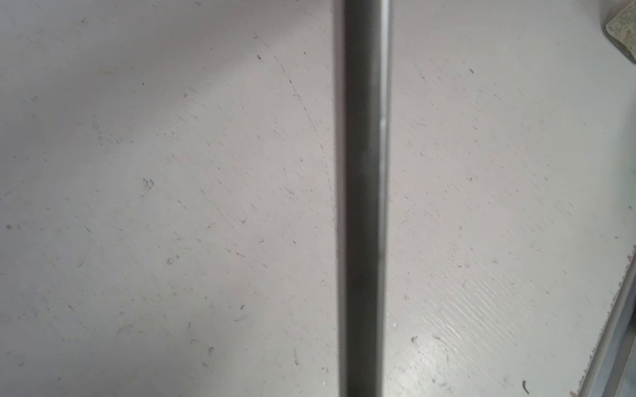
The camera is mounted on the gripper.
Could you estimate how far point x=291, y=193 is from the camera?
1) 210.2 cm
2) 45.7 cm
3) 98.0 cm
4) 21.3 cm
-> 4) 21.3 cm
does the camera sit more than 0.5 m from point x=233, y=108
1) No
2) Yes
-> 1) No
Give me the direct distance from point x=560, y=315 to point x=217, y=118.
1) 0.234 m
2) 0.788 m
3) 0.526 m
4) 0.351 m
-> 1) 0.234 m
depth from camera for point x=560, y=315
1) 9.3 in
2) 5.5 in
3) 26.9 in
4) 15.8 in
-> 1) 9.3 in
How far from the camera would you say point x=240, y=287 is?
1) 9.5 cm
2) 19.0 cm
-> 2) 19.0 cm
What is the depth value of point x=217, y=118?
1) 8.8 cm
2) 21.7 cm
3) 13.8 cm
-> 2) 21.7 cm
